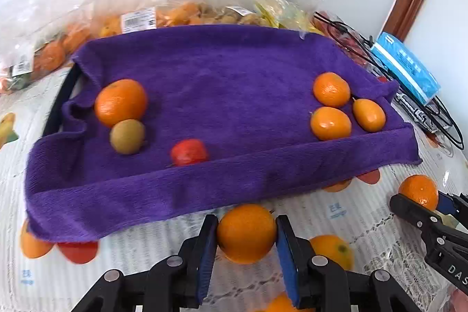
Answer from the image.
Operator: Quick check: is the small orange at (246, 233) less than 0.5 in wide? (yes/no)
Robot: no
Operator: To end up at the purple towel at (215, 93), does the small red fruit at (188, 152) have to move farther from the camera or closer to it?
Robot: farther
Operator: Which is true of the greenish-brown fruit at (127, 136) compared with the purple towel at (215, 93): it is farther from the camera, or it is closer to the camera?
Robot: closer
